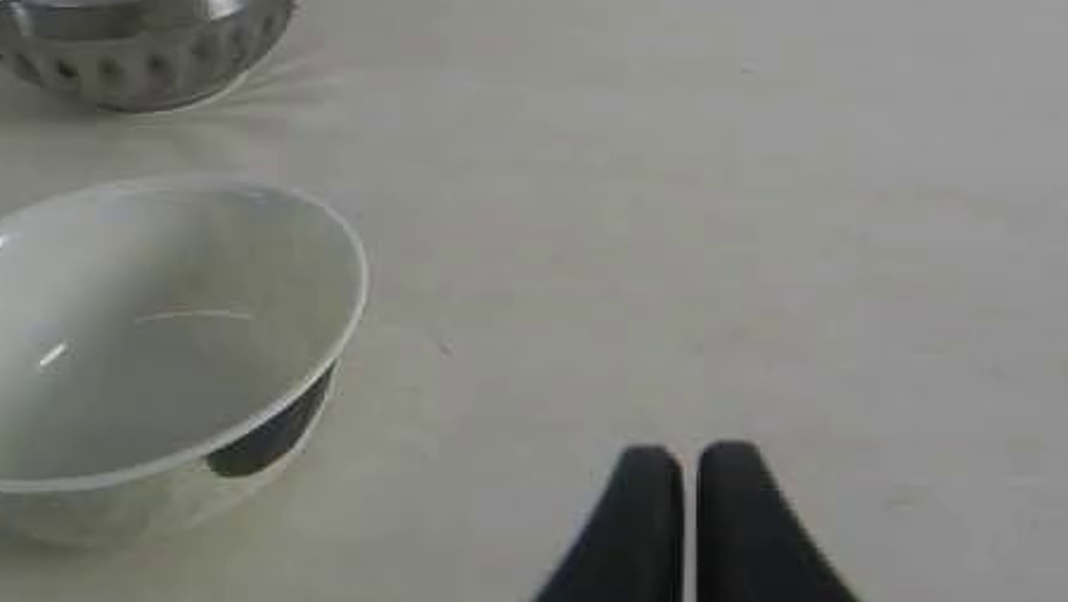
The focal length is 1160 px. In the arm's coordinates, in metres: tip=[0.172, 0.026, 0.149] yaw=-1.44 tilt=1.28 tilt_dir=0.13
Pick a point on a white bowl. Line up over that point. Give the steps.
White bowl: at (140, 342)
Where the gripper would land: below the image
Offset right in the image ≈ -0.175 m
Offset up in the image ≈ 0.205 m
Image right, in the arm's axes = (cos(yaw), sin(yaw)) = (cos(-1.44), sin(-1.44)) = (0.130, -0.991)
Image up, in the arm's axes = (-sin(yaw), cos(yaw)) = (0.991, 0.130)
Move = offset right × image right + offset up × image up = -0.175 × (0.130, -0.991) + 0.205 × (0.991, 0.130) = (0.180, 0.200) m
New position = tip + move = (0.172, 0.026) + (0.180, 0.200) = (0.352, 0.226) m
Distance to move = √(0.180² + 0.200²) = 0.269 m
Already lined up (within 0.02 m)? 0.269 ≥ 0.02, so no
